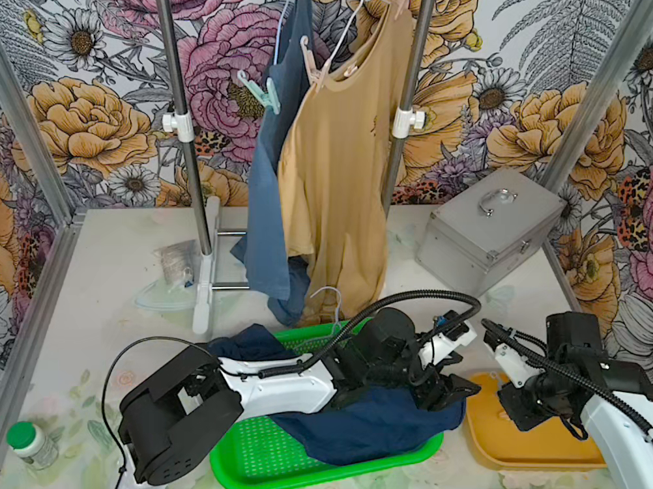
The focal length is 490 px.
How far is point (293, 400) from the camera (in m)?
0.591
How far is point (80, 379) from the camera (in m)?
0.949
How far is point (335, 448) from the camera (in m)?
0.849
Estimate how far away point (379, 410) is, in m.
0.810
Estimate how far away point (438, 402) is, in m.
0.727
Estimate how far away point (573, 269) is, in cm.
113.8
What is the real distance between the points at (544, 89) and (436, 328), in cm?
64.7
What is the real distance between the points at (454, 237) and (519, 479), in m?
0.448
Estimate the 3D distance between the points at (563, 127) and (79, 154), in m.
1.099
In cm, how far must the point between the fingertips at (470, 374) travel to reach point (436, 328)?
15.0
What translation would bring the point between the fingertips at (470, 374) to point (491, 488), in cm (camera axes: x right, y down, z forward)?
5.3, 20.2, 4.5
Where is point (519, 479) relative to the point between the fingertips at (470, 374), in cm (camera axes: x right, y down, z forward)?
10.2, 18.8, 4.8
